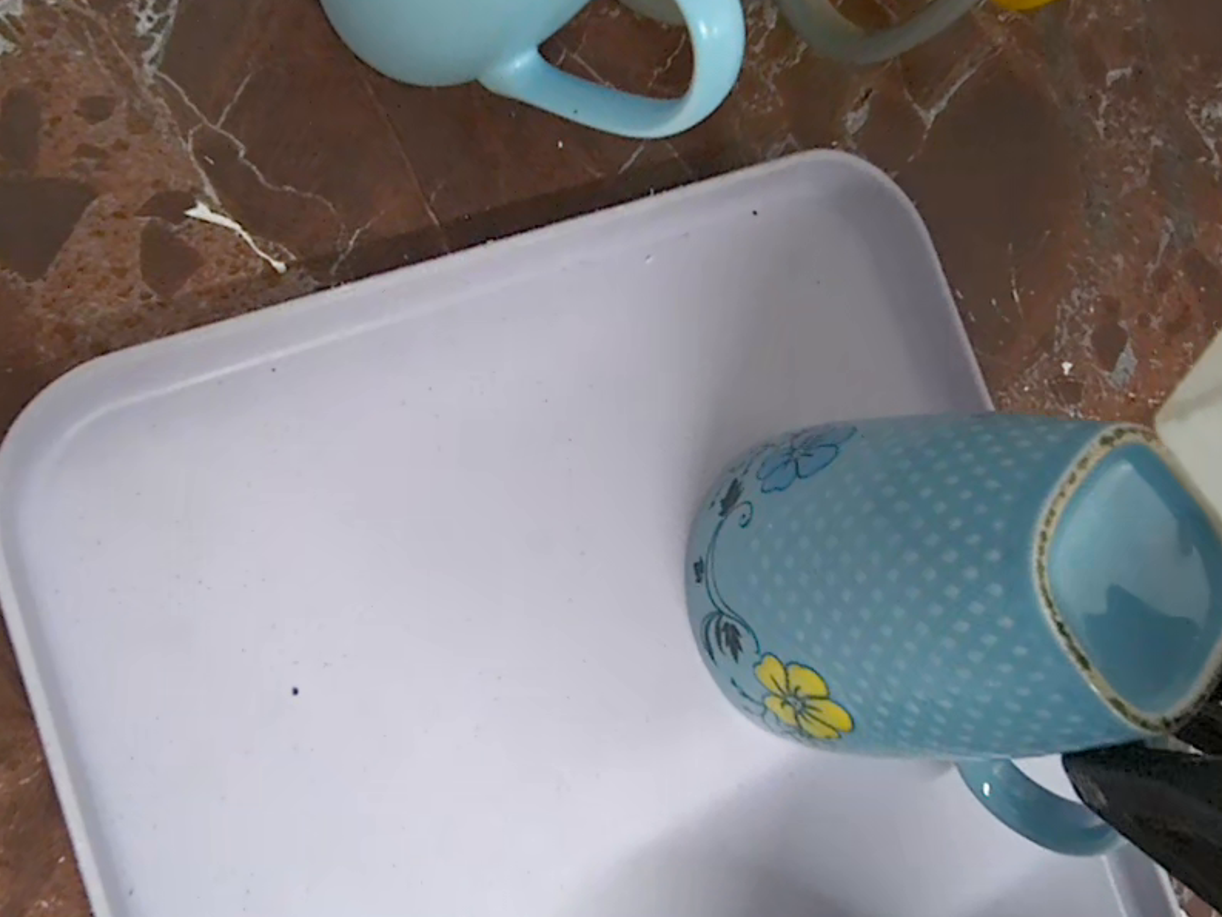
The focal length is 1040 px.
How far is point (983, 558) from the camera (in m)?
0.202
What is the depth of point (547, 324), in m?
0.282
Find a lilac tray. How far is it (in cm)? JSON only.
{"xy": [382, 606], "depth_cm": 25.5}
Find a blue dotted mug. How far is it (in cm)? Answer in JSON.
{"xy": [914, 587], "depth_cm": 21.4}
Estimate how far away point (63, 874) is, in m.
0.225
